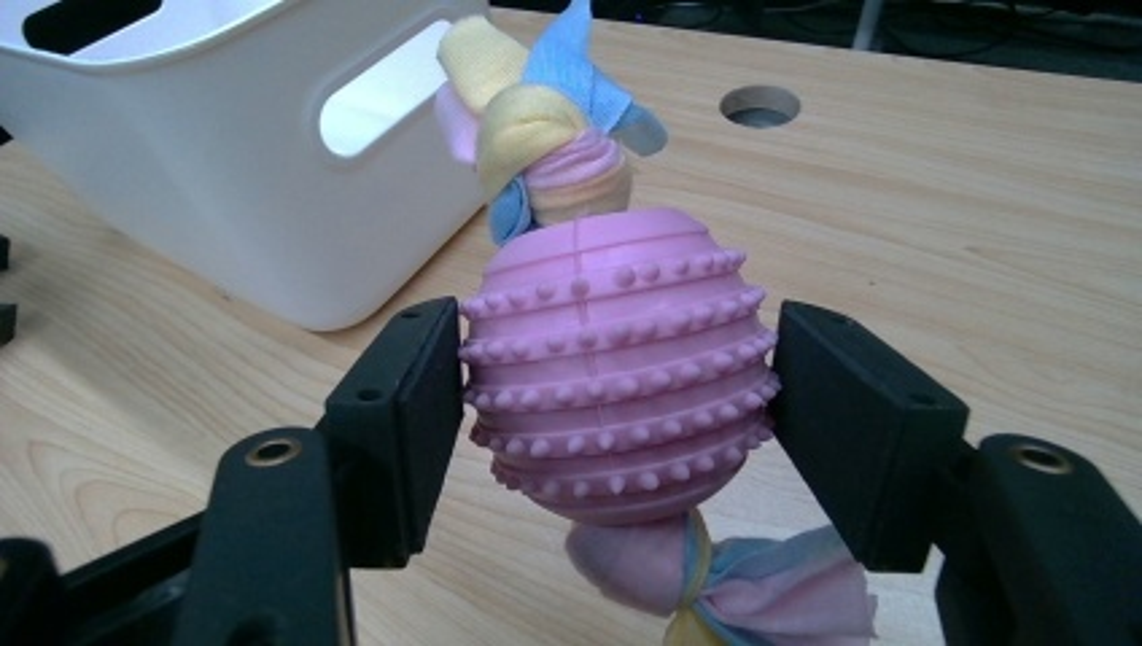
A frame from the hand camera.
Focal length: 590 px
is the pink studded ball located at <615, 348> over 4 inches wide no
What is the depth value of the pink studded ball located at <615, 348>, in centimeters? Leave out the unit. 8.1
